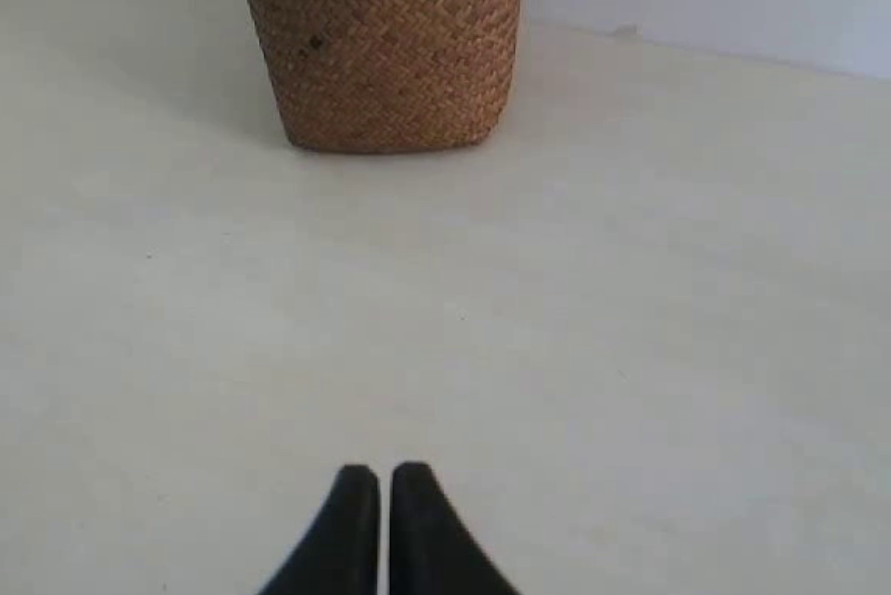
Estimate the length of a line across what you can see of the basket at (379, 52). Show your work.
Physical span ≈ 18.5 cm
Opposite edges: (266, 63), (514, 63)
Span in pixels = 514 - 266 = 248 px
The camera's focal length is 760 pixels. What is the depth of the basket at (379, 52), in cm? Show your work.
Distance from the camera = focal length * physical span / span in pixels = 760 * 18.5 / 248 = 56.7 cm
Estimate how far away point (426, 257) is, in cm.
52.4
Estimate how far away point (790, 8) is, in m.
0.601
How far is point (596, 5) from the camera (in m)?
0.677
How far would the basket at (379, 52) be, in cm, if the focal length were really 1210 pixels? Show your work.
Distance from the camera = focal length * physical span / span in pixels = 1210 * 18.5 / 248 = 90.3 cm
